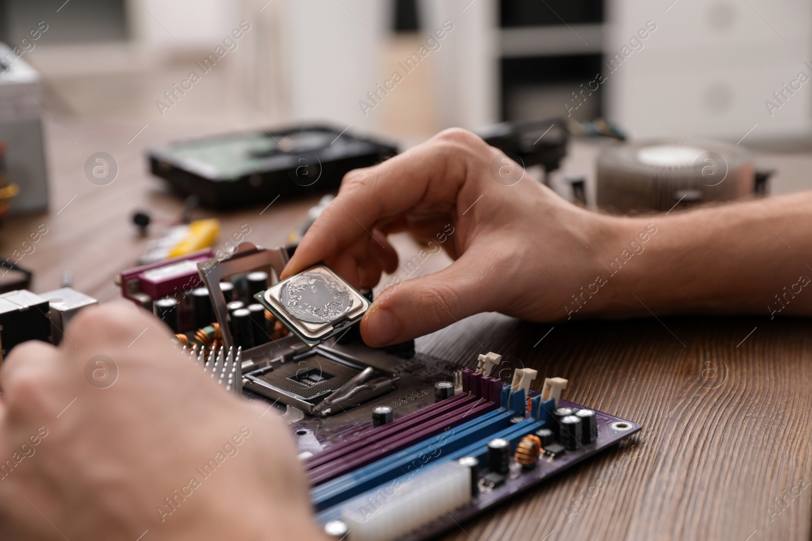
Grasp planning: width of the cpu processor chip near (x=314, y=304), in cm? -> 3.3
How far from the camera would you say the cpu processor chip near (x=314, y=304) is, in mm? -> 486
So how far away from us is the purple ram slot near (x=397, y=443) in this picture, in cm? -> 43.2
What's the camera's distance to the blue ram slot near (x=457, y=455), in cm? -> 42.6
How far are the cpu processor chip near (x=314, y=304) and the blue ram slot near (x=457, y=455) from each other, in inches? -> 3.8
